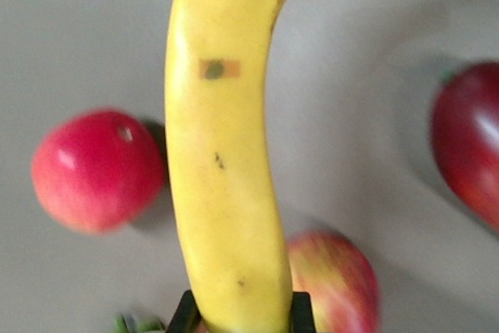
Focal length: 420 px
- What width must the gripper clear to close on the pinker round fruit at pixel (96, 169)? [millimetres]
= 77
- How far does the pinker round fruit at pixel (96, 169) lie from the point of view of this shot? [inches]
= 9.4
